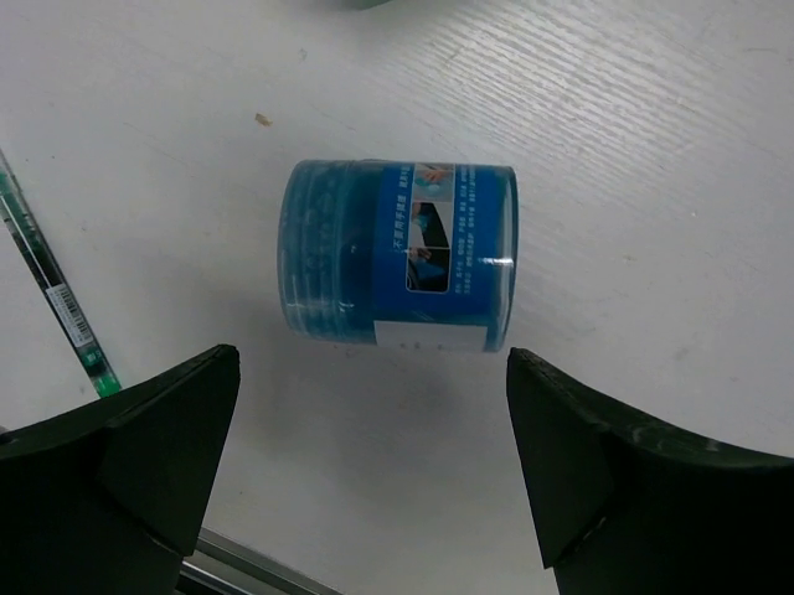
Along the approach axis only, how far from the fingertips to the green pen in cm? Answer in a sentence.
Projected onto the approach axis, the distance from the fingertips to the green pen comes to 6.0 cm.
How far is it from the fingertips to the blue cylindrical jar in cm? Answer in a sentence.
From the end effector fingertips to the blue cylindrical jar it is 3.0 cm.
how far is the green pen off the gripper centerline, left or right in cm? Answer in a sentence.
Measured sideways from the fingers, the position of the green pen is 14.8 cm left.
